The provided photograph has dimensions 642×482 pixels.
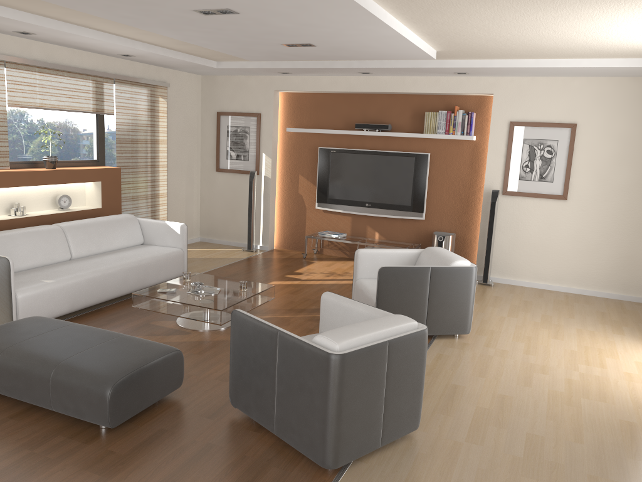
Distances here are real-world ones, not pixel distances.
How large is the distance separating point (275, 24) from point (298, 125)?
3.81 meters

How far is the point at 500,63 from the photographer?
5.90 m

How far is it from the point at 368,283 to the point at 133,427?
2539 mm

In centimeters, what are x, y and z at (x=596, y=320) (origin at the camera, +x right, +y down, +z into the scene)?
(280, 81, 565)

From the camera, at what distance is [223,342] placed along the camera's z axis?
454 cm

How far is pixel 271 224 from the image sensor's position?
8276 millimetres

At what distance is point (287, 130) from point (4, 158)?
3684 millimetres

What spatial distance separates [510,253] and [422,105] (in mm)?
2231

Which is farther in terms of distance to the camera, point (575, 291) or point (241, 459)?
point (575, 291)

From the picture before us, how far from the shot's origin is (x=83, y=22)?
5.02 meters

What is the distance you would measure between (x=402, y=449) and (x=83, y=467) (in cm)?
167

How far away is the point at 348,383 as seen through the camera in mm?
2726

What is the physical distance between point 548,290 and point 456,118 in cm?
240

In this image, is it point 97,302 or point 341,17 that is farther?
point 97,302

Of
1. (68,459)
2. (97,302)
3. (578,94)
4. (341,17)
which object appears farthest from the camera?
(578,94)

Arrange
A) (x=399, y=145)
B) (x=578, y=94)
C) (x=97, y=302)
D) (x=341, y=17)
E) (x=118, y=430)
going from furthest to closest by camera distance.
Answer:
(x=399, y=145)
(x=578, y=94)
(x=97, y=302)
(x=341, y=17)
(x=118, y=430)

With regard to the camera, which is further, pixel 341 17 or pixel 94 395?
pixel 341 17

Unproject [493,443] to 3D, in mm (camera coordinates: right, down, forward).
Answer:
(990, 1163, 3197)

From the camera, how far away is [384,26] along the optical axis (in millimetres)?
4102

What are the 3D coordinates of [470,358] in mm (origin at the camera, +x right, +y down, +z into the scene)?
(1202, 940, 4470)

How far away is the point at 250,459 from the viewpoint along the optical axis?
292 cm

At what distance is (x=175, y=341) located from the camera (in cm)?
450

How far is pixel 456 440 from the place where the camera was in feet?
10.5
